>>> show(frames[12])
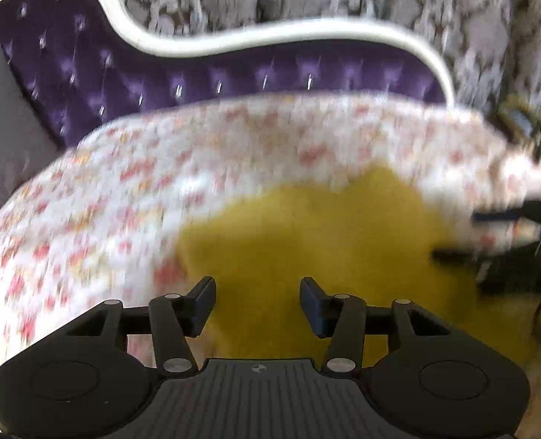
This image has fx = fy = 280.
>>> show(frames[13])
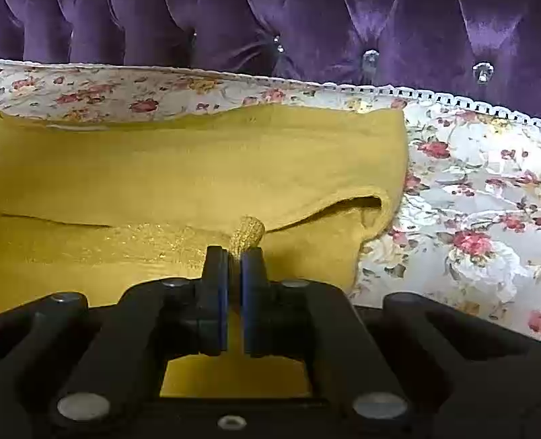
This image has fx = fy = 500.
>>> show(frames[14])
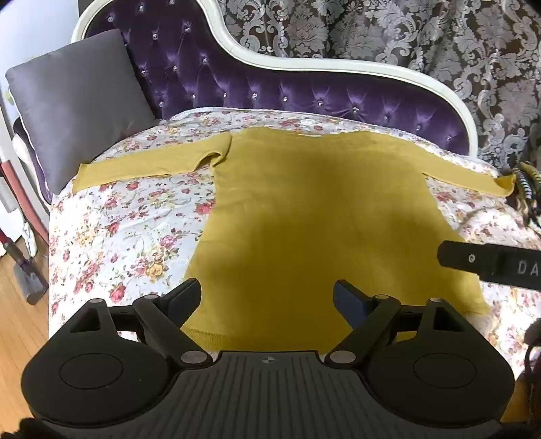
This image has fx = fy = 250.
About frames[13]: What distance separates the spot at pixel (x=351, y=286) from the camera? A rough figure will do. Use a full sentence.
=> In camera coordinates, the spot at pixel (x=351, y=286) has a depth of 217 millimeters.
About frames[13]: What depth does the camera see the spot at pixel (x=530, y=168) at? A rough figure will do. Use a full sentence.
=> The depth at the spot at pixel (x=530, y=168) is 316 millimeters.
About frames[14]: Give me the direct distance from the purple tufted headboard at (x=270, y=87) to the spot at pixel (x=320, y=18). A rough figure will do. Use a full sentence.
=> The direct distance between the purple tufted headboard at (x=270, y=87) and the spot at pixel (x=320, y=18) works out to 260 millimeters.
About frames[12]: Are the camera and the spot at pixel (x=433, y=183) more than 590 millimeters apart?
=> no
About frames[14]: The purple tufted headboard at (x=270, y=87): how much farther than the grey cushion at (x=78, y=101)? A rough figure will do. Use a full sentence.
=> The extra depth of the purple tufted headboard at (x=270, y=87) over the grey cushion at (x=78, y=101) is 240 millimeters.
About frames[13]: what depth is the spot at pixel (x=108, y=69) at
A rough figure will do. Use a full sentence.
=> The estimated depth of the spot at pixel (x=108, y=69) from the camera is 511 millimeters.
